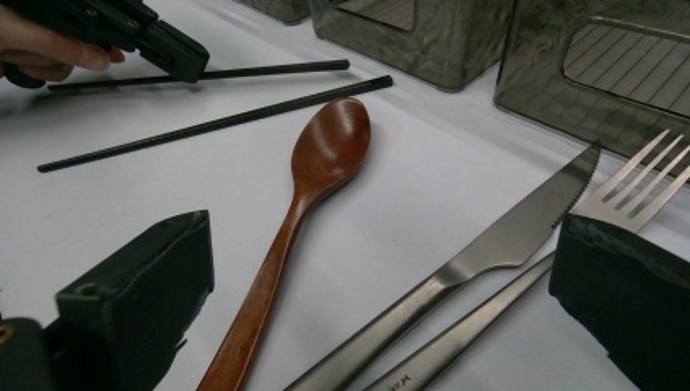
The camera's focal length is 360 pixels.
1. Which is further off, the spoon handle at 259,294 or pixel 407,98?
pixel 407,98
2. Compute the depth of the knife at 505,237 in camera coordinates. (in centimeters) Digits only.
15.5
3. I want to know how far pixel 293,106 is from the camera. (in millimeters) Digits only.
239
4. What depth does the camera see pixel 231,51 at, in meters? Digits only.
0.309
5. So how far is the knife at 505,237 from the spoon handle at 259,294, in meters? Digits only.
0.109
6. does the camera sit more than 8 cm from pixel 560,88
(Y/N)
Y
